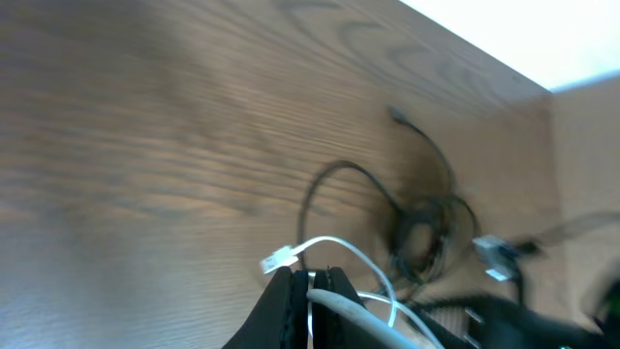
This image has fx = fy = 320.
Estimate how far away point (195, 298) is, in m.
0.282
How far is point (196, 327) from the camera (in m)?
0.280
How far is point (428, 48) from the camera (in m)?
0.556
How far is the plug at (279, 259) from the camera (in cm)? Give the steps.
Physical size ≈ 3.7 cm
Opposite edges: (262, 268), (293, 253)
Size in the image = √((293 − 262)² + (268 − 253)²) = 34 px
Distance from the camera = focal length × physical size / size in the image = 320 × 3.7 / 34 = 34.8 cm
